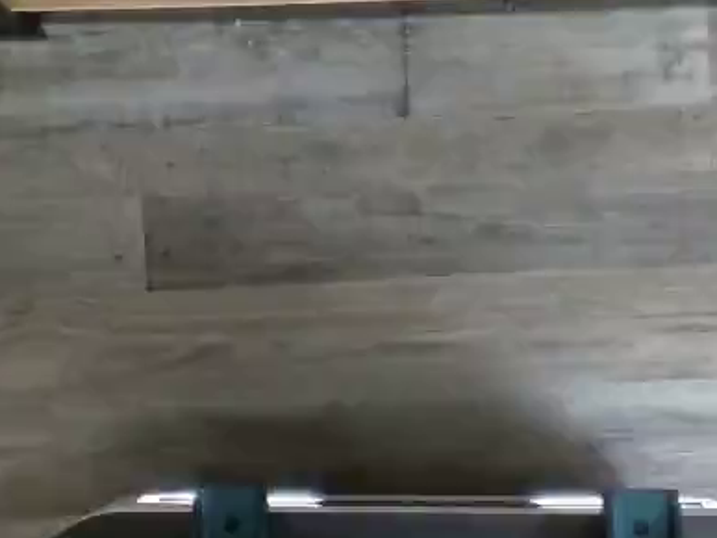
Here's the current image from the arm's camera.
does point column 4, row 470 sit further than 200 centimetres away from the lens No.
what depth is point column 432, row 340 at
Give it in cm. 98.6 centimetres.
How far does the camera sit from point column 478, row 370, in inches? 38.7 inches.
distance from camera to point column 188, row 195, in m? 1.001 metres.
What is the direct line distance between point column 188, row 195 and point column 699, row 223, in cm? 45.2 centimetres.
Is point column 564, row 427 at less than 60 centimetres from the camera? No.
